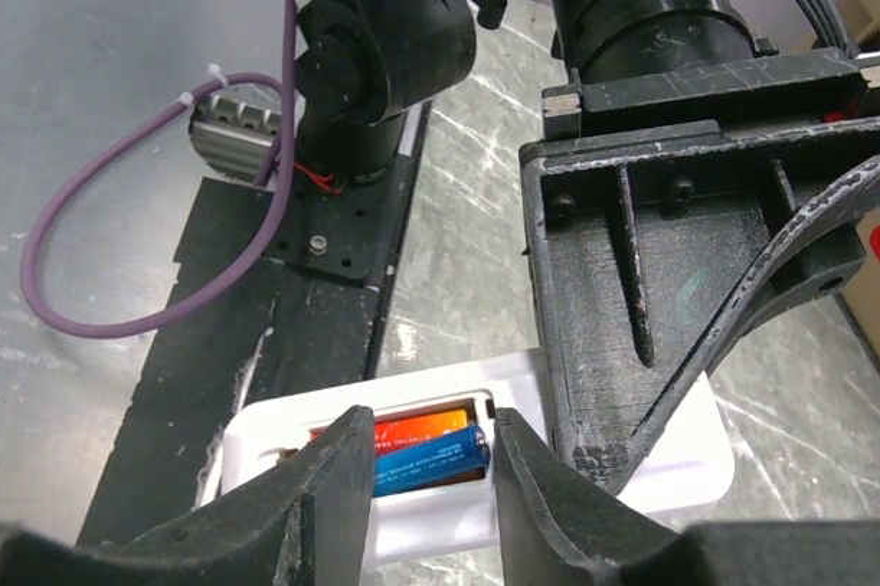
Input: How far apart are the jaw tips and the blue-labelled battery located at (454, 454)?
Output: My estimate: 0.4in.
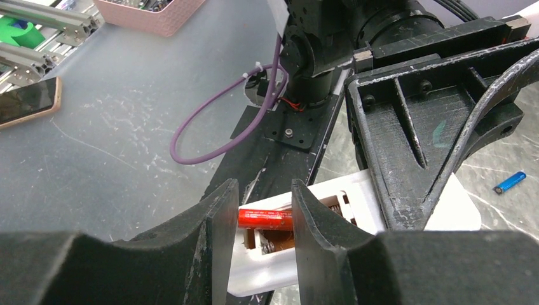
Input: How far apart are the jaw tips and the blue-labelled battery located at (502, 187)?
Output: My estimate: 13.6in.
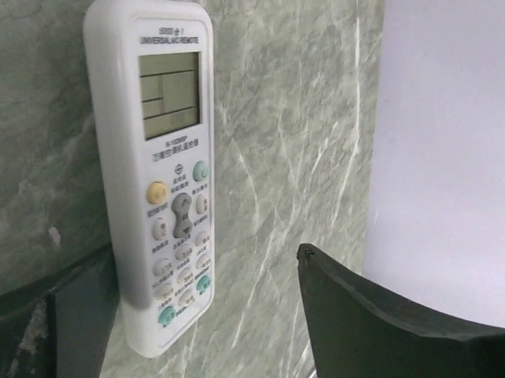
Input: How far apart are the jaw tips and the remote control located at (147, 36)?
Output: My estimate: 3.2in.
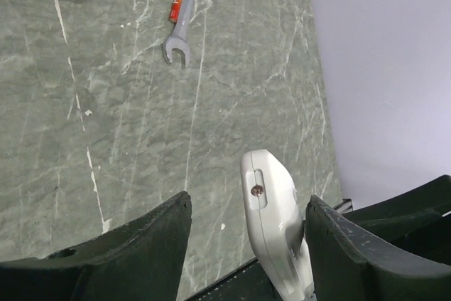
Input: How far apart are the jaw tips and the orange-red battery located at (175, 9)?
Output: My estimate: 15.4in.
